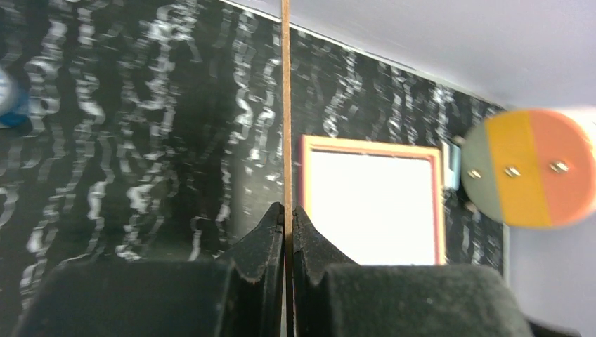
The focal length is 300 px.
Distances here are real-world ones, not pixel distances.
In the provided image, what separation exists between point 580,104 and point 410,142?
0.453 metres

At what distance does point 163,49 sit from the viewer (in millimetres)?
469

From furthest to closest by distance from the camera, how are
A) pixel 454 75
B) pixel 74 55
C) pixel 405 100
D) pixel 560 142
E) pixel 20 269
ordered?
pixel 454 75
pixel 405 100
pixel 560 142
pixel 74 55
pixel 20 269

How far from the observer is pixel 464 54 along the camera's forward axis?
63.4 cm

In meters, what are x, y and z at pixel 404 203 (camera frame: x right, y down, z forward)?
(0.235, 0.068, 0.637)

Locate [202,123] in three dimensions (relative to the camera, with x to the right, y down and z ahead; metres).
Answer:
(-0.144, -0.076, 0.483)

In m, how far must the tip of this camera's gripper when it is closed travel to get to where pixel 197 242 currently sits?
0.356

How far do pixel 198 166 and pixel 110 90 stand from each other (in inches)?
6.46

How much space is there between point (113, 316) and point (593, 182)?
683 mm

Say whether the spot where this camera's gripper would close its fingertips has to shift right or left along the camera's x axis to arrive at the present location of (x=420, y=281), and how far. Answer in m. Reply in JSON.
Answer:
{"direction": "right", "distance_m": 0.016}

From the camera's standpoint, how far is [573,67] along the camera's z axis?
643 mm

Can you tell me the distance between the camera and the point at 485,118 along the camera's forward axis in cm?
77.8

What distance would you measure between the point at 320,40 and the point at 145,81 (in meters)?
0.331

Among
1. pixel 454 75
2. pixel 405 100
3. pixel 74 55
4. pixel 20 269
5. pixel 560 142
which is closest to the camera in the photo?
pixel 20 269

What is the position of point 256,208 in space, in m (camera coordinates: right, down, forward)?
(-0.060, 0.062, 0.506)

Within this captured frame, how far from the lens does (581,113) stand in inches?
21.38

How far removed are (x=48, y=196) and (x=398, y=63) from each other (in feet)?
2.224

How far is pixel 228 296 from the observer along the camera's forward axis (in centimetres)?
3.8

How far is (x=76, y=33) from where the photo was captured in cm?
42.2

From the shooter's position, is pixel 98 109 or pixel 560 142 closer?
pixel 98 109

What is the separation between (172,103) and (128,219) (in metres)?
0.183

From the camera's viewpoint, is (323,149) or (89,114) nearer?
(89,114)

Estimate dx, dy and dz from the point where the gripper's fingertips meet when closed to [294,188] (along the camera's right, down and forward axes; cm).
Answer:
(0.6, 1.2, 38.7)

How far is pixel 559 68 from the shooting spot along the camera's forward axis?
25.49 inches

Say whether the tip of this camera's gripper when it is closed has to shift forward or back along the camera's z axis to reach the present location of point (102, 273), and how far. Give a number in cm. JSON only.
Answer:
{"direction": "back", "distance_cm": 11.7}

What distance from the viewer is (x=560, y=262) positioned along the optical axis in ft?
2.285

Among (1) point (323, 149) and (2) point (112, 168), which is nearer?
(2) point (112, 168)
